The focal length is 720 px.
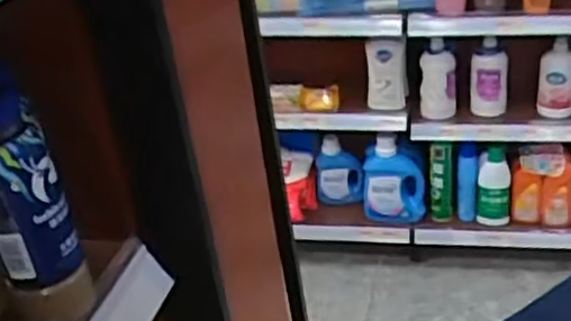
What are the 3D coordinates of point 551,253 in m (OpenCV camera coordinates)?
(0.845, 0.294, 2.209)

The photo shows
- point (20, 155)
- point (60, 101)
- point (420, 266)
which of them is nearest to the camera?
point (20, 155)

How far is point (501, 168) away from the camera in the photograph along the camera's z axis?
7.124 ft

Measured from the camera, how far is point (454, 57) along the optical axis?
1907 millimetres

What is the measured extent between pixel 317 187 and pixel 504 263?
66.8cm

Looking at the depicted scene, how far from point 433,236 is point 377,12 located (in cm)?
76.7

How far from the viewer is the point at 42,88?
0.625 m

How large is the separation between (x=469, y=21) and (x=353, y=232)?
0.840 metres

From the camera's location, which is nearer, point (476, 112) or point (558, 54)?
point (558, 54)

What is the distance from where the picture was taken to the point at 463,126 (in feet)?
6.868

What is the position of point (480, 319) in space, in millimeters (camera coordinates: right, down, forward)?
(610, 497, 2189)

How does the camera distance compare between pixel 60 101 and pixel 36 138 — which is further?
pixel 60 101

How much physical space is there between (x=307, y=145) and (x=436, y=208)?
465 mm

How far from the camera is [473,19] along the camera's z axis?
1.769 m

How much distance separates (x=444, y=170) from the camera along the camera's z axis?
2181 mm

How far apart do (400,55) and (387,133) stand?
0.286 meters

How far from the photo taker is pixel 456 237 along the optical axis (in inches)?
87.65

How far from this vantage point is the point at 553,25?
1.800 metres

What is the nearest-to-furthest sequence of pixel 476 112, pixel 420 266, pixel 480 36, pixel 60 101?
pixel 60 101
pixel 480 36
pixel 476 112
pixel 420 266

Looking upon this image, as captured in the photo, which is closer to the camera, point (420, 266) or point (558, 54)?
point (558, 54)

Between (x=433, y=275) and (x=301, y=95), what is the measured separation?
739 mm

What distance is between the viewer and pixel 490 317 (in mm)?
2199

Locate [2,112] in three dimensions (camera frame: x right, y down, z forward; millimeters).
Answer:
(-176, -29, 481)
